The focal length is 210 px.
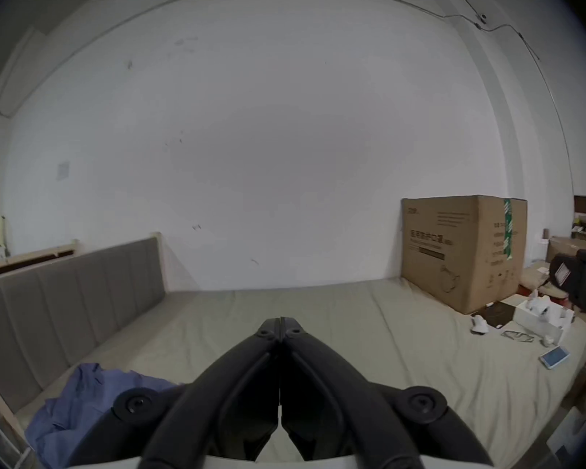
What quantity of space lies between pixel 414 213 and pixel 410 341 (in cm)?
76.2

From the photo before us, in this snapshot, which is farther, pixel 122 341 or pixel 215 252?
pixel 215 252

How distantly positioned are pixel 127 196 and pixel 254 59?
124.9 cm

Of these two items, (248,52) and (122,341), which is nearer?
(122,341)

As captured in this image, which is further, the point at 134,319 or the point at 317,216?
the point at 317,216

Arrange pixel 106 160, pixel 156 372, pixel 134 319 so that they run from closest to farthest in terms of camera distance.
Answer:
pixel 156 372
pixel 134 319
pixel 106 160

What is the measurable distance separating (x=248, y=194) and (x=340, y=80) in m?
0.96

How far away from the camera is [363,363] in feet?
1.66

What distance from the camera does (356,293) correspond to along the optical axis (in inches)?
40.18

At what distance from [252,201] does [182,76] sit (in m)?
1.05

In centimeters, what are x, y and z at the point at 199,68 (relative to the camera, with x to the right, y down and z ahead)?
(-60.9, -113.5, 100.2)

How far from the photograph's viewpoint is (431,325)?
2.079ft

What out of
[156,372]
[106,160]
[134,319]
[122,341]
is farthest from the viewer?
[106,160]

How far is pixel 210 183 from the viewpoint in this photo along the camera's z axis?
1099 millimetres

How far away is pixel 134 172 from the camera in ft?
3.42

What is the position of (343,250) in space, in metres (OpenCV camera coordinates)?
(0.297, 0.095, 1.200)

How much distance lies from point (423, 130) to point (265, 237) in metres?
1.31

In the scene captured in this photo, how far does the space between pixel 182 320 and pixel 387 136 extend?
60.04 inches

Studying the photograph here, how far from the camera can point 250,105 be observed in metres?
1.07

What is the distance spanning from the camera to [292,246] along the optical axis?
1174 millimetres

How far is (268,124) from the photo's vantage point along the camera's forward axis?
108.9 cm

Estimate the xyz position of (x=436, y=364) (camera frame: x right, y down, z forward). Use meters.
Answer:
(0.424, 0.371, 0.427)

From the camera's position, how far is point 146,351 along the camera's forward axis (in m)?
0.52
